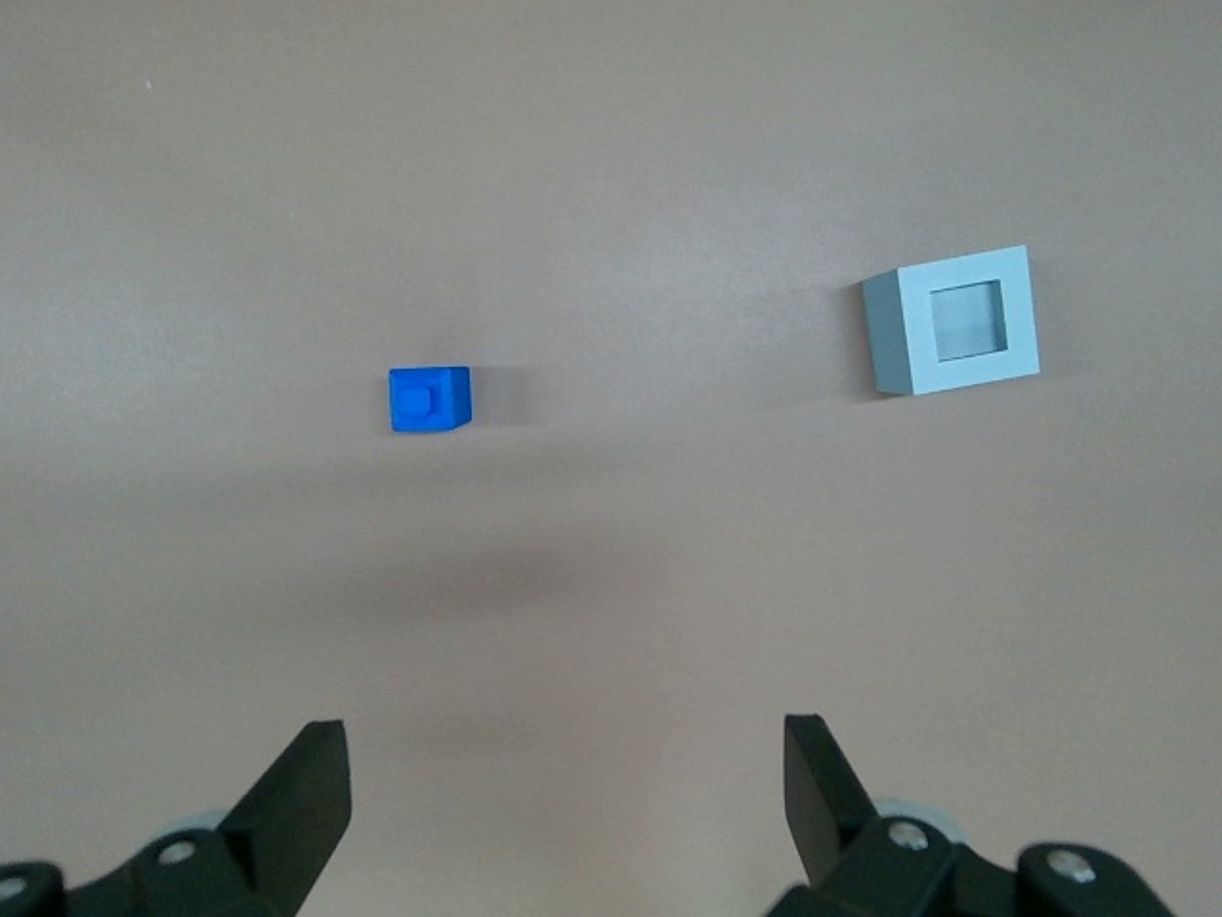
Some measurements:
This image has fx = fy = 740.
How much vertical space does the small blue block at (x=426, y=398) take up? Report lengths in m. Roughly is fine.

Its top is 0.08 metres up.

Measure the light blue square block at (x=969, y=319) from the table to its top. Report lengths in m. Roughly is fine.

I'd say 0.08 metres.

